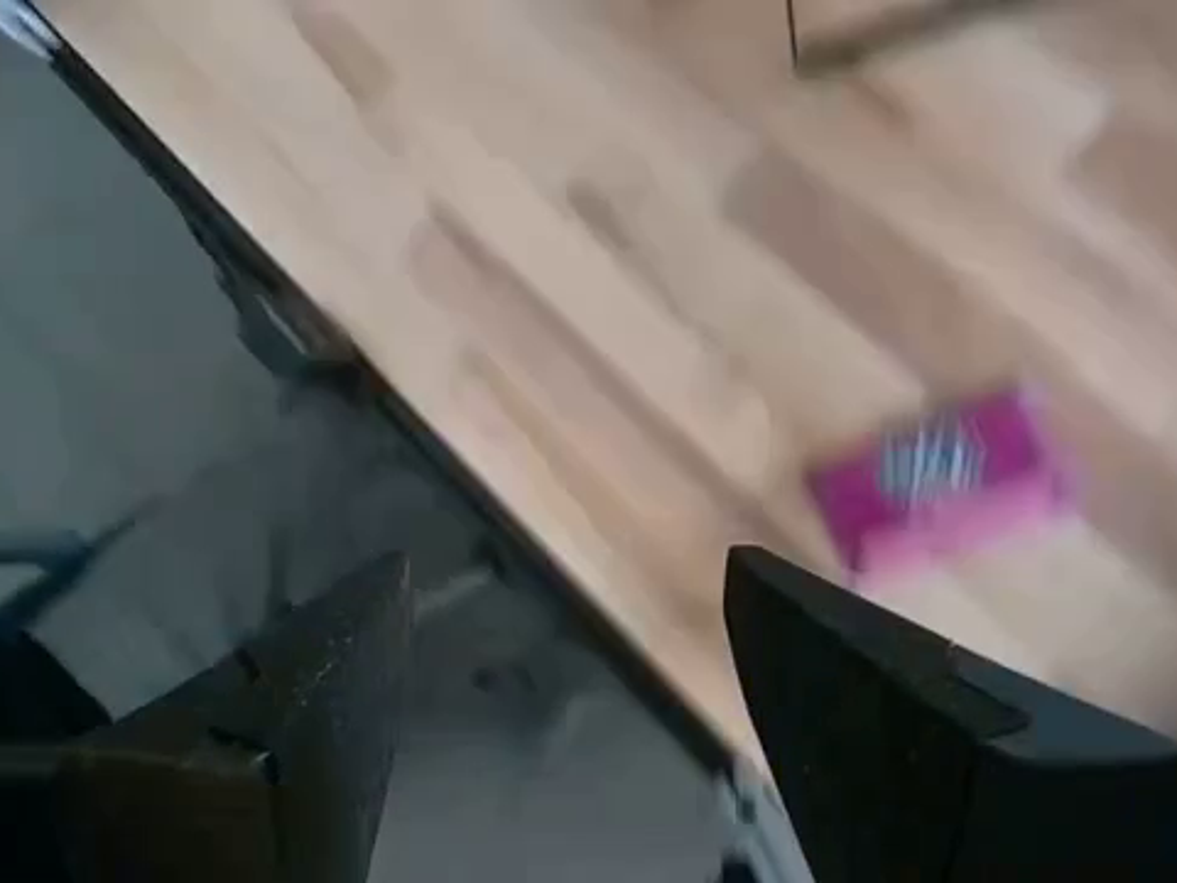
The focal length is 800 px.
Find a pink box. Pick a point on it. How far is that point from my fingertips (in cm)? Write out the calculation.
Where the fingertips would meet: at (579, 578), depth ≈ 10.9 cm
Pink box: at (959, 477), depth ≈ 24.5 cm
Forward = object depth - fingertip depth = 24.5 - 10.9 = 13.6 cm
Right of the fingertips ≈ 13.1 cm
Down from the fingertips ≈ -0.8 cm
Total distance = sqrt(forward^2 + right^2 + down^2) = sqrt(13.6^2 + 13.1^2 + (-0.8)^2) = 18.9 cm
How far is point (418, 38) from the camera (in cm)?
44.7
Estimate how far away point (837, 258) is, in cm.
37.0
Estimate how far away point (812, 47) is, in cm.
37.0
